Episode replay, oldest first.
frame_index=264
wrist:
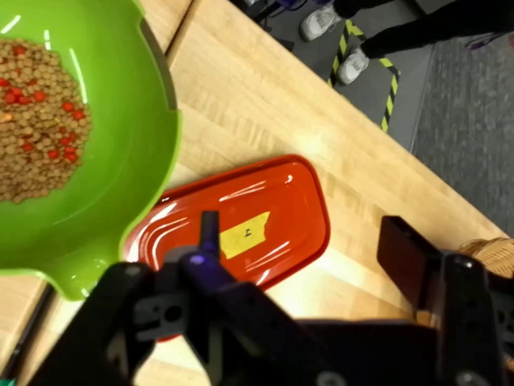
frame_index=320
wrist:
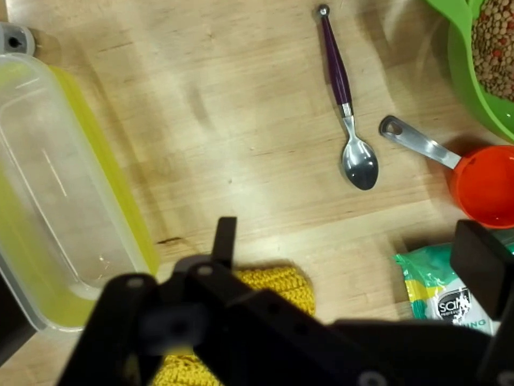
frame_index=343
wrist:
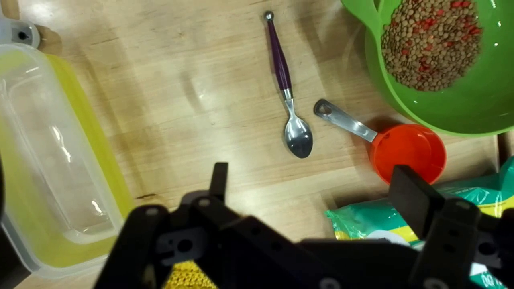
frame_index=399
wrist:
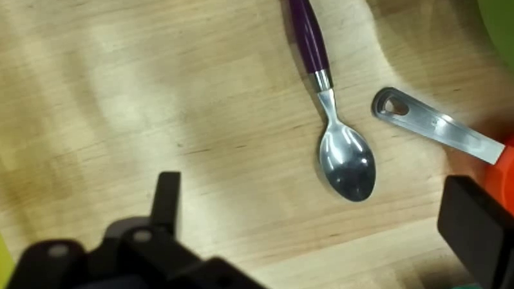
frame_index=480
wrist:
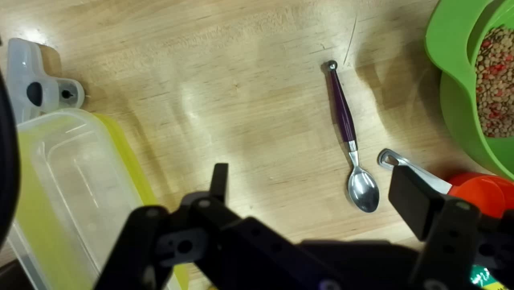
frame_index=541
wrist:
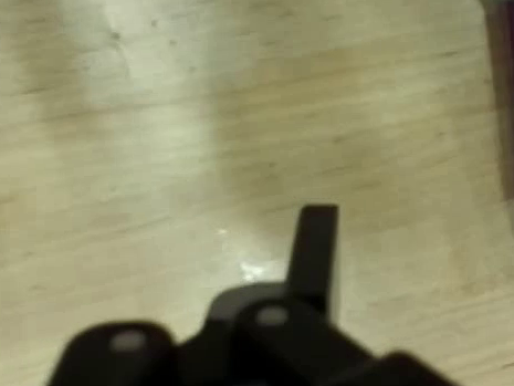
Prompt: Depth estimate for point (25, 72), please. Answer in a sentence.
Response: It's 212 millimeters away.

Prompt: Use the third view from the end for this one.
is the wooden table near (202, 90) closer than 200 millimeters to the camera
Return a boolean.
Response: false

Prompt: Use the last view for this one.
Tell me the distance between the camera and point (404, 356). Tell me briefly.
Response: Roughly 98 millimeters.

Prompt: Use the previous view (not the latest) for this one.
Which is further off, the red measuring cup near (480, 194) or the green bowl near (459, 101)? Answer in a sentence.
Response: The farther one is the red measuring cup.

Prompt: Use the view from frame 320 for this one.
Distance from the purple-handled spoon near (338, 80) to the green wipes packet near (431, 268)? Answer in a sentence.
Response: My estimate is 191 millimeters.

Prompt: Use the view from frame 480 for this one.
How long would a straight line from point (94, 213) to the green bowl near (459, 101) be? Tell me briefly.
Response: roughly 373 millimeters

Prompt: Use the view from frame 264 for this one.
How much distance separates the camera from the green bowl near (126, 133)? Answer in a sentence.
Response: The camera is 276 millimeters from the green bowl near (126, 133).

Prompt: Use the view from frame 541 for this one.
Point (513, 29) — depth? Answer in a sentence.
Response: Point (513, 29) sits about 197 millimeters away.

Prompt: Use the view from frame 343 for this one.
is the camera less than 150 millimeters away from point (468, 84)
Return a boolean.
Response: false

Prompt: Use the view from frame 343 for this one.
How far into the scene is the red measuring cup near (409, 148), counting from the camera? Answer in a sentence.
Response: It's about 349 millimeters away.

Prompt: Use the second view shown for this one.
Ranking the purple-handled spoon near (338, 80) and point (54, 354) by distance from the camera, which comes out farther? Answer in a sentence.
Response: Point (54, 354) is further.

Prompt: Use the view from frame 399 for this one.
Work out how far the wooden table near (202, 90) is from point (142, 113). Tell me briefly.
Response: About 39 millimeters, straight-line.

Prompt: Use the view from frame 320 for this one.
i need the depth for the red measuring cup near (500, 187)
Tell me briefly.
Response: 361 millimeters, roughly.

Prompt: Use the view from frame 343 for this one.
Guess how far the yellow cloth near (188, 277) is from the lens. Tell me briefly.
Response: About 375 millimeters.

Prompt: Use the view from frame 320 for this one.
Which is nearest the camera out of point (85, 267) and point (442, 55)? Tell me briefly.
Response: point (442, 55)

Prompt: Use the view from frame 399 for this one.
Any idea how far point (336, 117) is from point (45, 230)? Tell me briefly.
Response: Estimated: 196 millimeters.

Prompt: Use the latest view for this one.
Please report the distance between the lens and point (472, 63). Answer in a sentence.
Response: The camera is 207 millimeters from point (472, 63).

